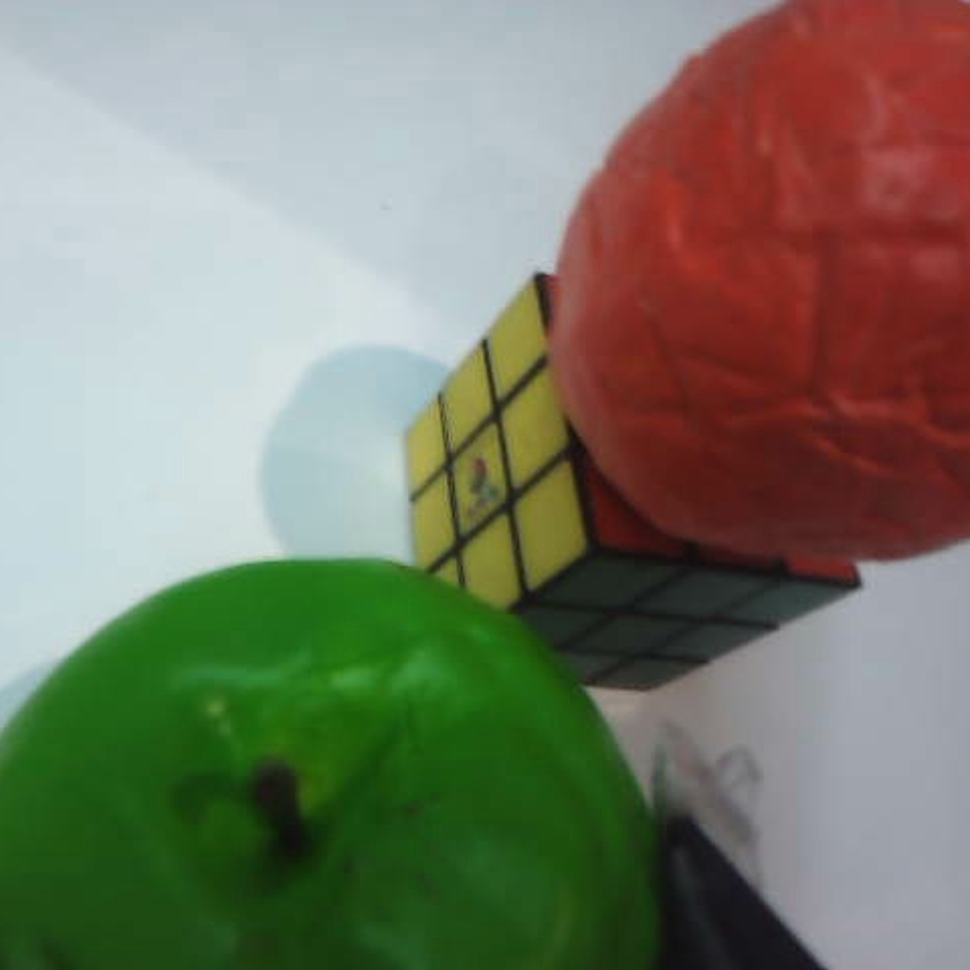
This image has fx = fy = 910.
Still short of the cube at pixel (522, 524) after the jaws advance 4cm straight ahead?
Yes.

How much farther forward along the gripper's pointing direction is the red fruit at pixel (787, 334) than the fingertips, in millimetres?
Approx. 26mm.

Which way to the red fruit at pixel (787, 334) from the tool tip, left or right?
Going by the photo, right.

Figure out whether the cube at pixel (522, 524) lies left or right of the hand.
I'd say right.

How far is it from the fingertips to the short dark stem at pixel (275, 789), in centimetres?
The short dark stem at pixel (275, 789) is 1.3cm away.

